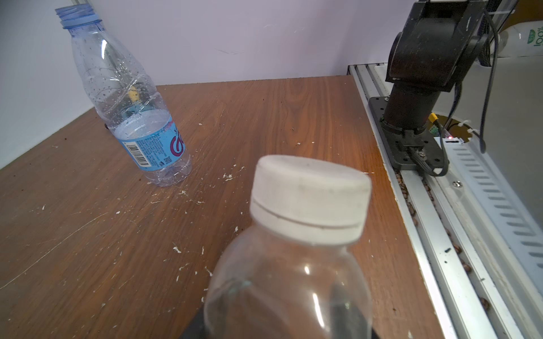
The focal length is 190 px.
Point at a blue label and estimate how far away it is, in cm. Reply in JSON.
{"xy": [155, 150], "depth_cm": 24.6}
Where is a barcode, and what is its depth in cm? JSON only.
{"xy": [133, 147], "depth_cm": 23.5}
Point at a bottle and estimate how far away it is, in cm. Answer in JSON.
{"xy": [127, 100], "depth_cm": 20.7}
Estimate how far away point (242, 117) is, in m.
0.418
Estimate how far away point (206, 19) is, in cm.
48.8
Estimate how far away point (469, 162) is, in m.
0.268
